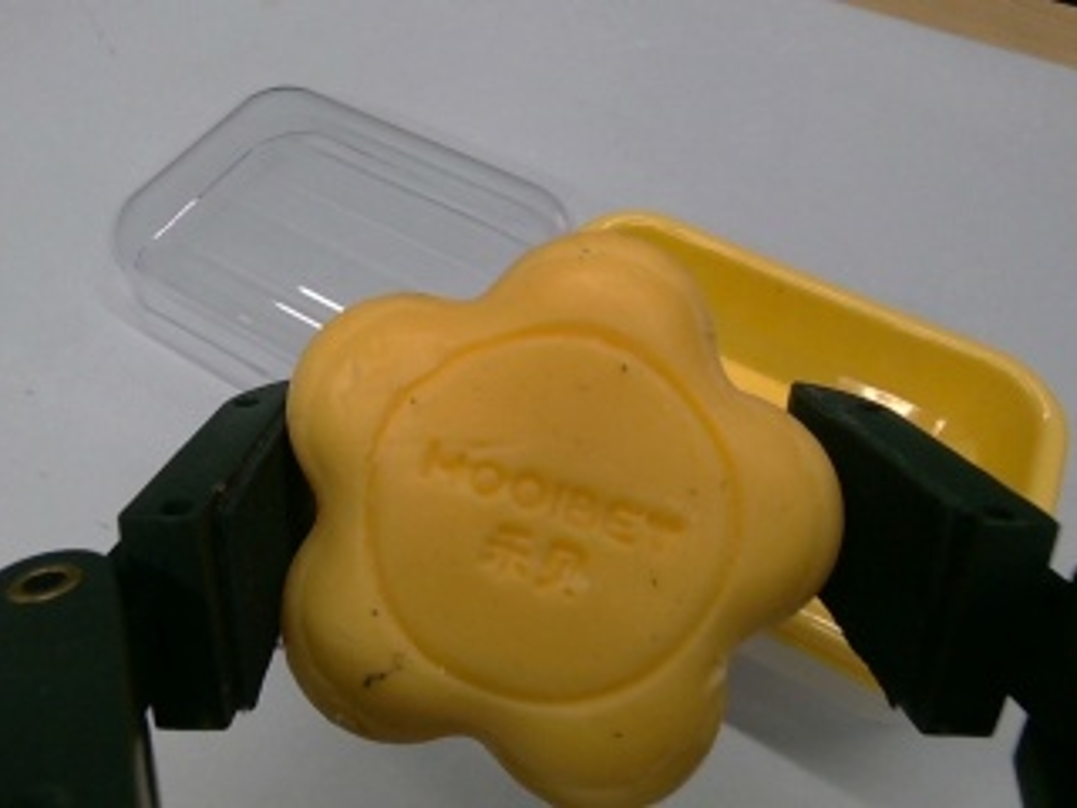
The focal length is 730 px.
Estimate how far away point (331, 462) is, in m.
0.074
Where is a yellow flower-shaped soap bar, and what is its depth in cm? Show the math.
Pixel: (580, 506)
Endpoints: (321, 511), (839, 525)
Apparent size = sqrt((839 - 321)**2 + (525 - 511)**2) = 518 px
True size ~ 5.3 cm
Depth = focal length * true size / apparent size = 730 * 5.3 / 518 = 7.5 cm
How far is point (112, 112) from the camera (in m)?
0.281
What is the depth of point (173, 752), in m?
0.168
